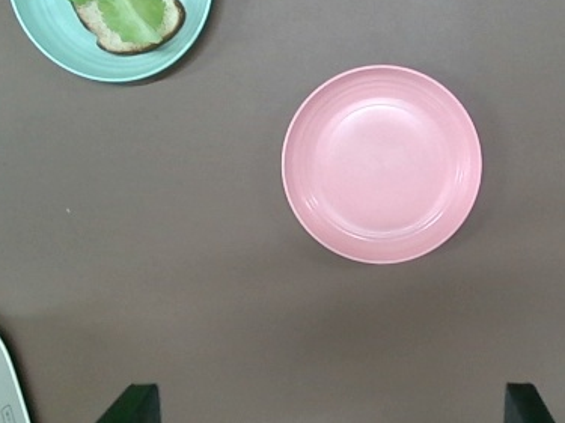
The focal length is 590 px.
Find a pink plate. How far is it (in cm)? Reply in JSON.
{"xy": [383, 163], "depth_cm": 59.3}
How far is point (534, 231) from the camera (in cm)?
60.6
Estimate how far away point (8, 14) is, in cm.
58.3
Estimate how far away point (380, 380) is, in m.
0.628
